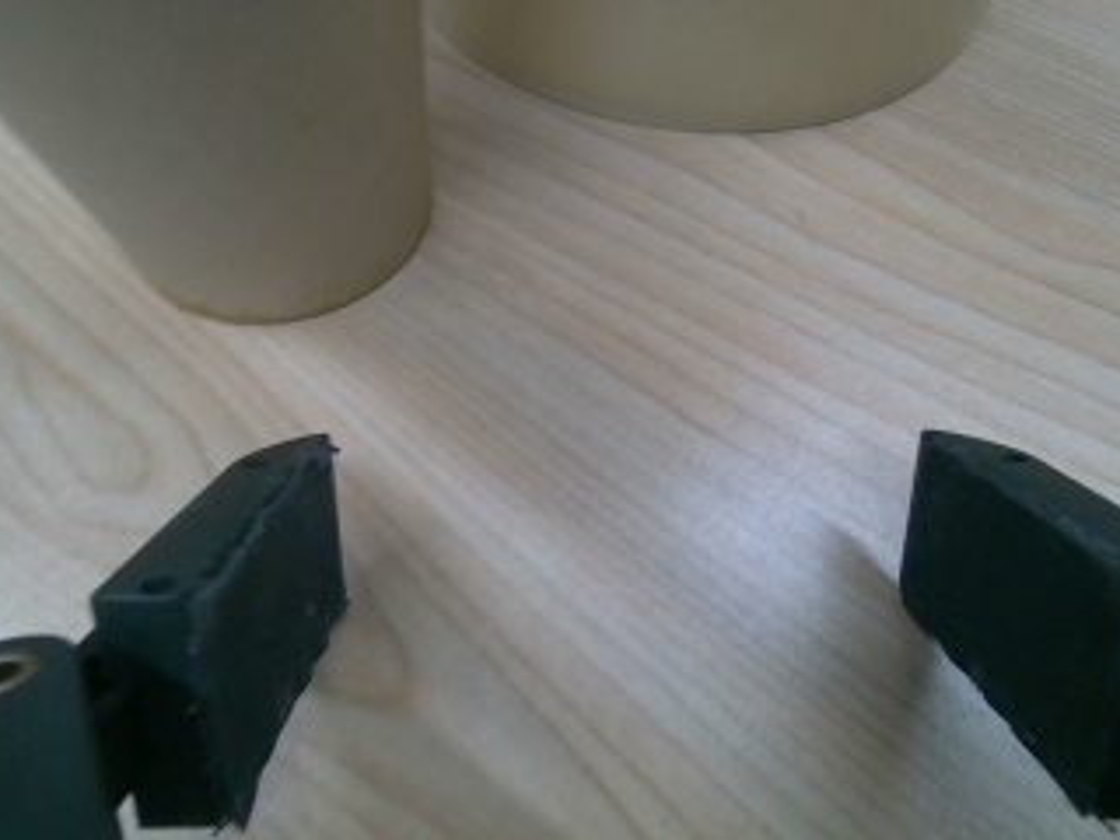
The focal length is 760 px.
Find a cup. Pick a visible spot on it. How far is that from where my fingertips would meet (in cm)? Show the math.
Where the fingertips would meet: pixel (615, 463), depth ~ 11.2 cm
Cup: pixel (701, 64), depth ~ 13.6 cm
Forward = object depth - fingertip depth = 13.6 - 11.2 = 2.4 cm
Right of the fingertips ~ 1.7 cm
Down from the fingertips ~ -7.0 cm
Total distance = sqrt(forward**2 + right**2 + down**2) = sqrt(2.4**2 + 1.7**2 + (-7.0)**2) = 7.6 cm
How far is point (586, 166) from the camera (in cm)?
14.3
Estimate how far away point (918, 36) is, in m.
0.143
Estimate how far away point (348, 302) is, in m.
0.126
